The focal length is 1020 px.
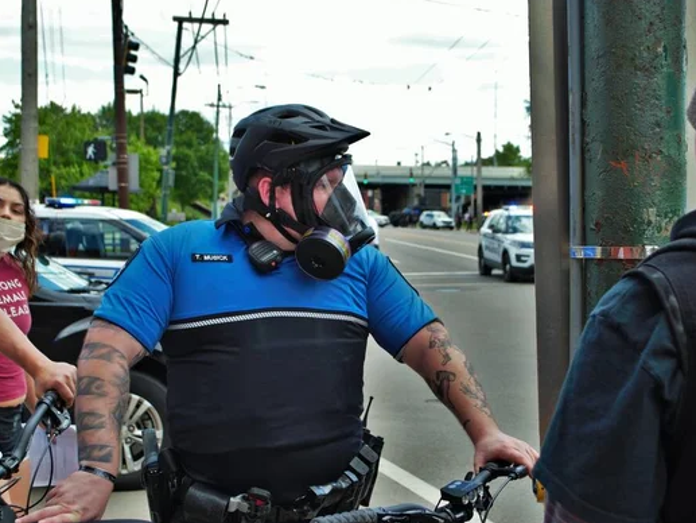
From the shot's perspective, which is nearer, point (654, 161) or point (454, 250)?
point (654, 161)

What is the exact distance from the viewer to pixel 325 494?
246 centimetres

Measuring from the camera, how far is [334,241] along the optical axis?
2.56m

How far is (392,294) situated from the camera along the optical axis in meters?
2.78

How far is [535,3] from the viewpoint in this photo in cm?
341

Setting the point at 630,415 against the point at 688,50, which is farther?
the point at 688,50

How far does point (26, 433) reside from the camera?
251cm

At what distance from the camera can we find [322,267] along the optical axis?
255cm

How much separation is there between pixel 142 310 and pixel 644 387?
1.48 metres

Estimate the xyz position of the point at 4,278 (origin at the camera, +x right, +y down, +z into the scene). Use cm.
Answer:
(-149, 7, 443)

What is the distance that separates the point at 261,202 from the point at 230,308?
1.04 ft

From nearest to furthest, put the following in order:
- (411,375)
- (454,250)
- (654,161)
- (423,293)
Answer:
(654,161) → (411,375) → (423,293) → (454,250)

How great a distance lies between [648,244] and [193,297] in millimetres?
1391

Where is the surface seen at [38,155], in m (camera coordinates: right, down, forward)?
(-4.78, -1.63, 15.80)

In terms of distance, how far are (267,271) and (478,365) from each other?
9169 millimetres

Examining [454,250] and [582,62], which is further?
[454,250]

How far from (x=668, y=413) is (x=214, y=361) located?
1.36 meters

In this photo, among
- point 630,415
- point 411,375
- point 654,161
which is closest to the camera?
point 630,415

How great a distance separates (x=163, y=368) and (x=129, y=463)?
614 millimetres

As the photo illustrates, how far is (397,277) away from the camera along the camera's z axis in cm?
284

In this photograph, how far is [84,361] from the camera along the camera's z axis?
2508 millimetres

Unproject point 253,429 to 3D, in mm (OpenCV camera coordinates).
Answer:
(-228, 405, 2466)

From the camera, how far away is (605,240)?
10.2 feet
